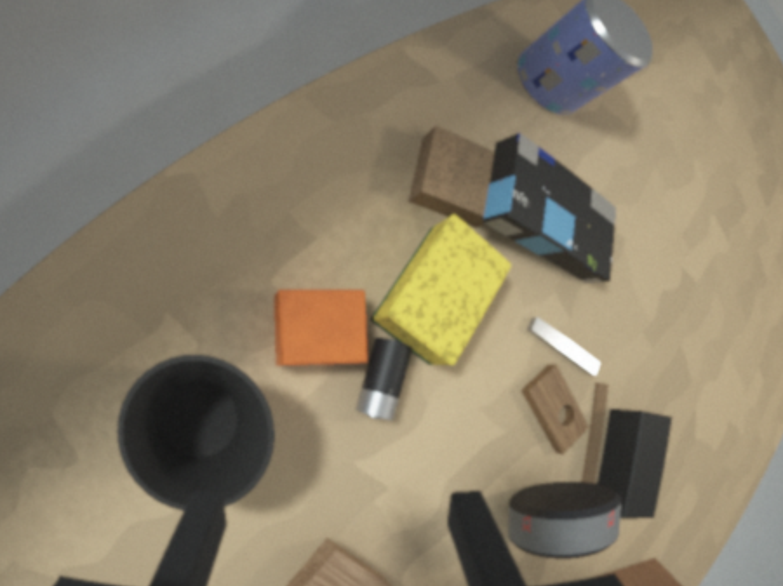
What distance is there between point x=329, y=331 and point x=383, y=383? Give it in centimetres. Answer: 4.8 cm
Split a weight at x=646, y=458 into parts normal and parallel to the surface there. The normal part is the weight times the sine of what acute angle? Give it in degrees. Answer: 90°
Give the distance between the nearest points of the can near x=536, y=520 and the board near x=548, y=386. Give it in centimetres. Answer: 2.2 cm
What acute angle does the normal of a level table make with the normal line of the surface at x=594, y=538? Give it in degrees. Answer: 10°
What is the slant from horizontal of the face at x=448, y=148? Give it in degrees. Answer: 0°
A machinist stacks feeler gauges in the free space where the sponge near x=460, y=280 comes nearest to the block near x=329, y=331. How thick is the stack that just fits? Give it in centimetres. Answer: 1.2 cm
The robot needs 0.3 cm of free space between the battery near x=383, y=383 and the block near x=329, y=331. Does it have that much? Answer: yep
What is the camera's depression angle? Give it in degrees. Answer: 67°
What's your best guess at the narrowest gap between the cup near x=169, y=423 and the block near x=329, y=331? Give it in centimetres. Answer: 2.9 cm
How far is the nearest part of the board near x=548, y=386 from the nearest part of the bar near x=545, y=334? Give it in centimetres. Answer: 1.3 cm
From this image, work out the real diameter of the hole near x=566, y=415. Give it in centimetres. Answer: 1.7 cm
